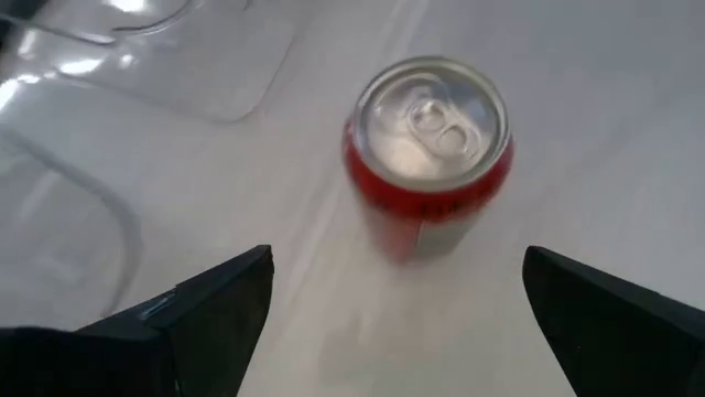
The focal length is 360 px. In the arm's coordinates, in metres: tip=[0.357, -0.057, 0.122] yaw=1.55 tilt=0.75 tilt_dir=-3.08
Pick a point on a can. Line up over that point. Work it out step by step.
Can: at (429, 143)
Spot straight below the gripper: (388, 309)
Error right in the picture ≈ 0.016 m
Error up in the picture ≈ 0.041 m
Picture right, in the arm's axes = (cos(yaw), sin(yaw)) = (cos(1.55), sin(1.55)) = (0.021, 1.000)
Picture up, in the arm's axes = (-sin(yaw), cos(yaw)) = (-1.000, 0.021)
Move = error right * picture right + error up * picture up = 0.016 * (0.021, 1.000) + 0.041 * (-1.000, 0.021) = (-0.041, 0.017) m
Goal = tip + move = (0.357, -0.057) + (-0.041, 0.017) = (0.316, -0.040) m
Distance to move = sqrt((-0.041)^2 + 0.017^2) = 0.044 m
Already lined up (within 0.02 m)? 0.044 >= 0.02, so no
